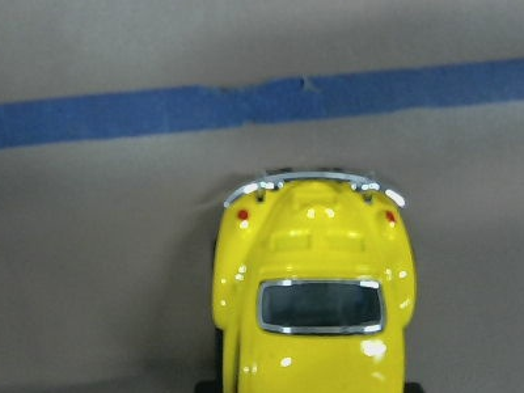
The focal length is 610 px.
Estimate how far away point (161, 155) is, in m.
0.140
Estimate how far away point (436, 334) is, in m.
0.160
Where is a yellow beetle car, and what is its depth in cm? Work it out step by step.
Location: (315, 280)
Endpoints: (223, 341), (402, 341)
Size in the image = 402 − 223 = 179 px
Actual size ≈ 4.0 cm
Distance = focal length × actual size / size in the image = 610 × 4.0 / 179 = 13.6 cm
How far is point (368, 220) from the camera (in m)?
0.138
